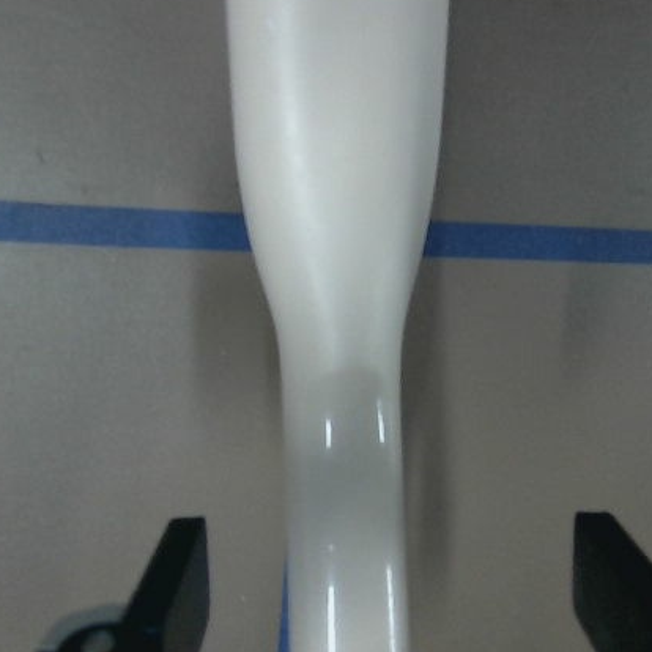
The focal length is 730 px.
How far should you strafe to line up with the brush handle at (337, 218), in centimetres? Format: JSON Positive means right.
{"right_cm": -1.2}

